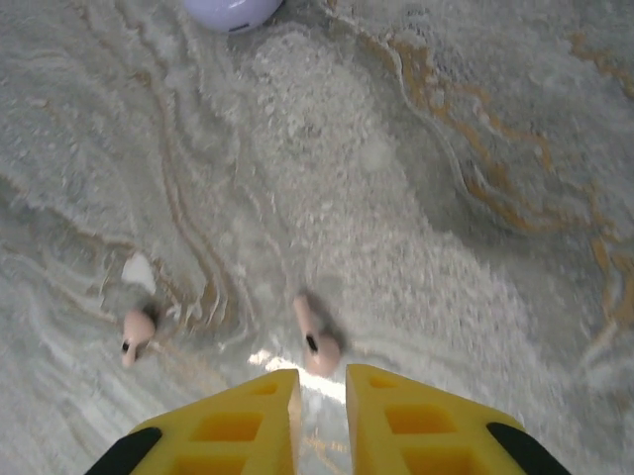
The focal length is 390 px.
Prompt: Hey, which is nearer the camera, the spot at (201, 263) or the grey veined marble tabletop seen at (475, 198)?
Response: The grey veined marble tabletop seen at (475, 198)

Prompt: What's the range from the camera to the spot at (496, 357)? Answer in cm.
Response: About 13.8 cm

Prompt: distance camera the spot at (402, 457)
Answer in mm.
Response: About 56 mm

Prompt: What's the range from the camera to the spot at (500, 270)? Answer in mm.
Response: About 134 mm

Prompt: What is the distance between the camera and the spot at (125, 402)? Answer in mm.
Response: About 203 mm

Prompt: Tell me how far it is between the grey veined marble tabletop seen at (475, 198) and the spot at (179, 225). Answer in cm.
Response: About 12.7 cm

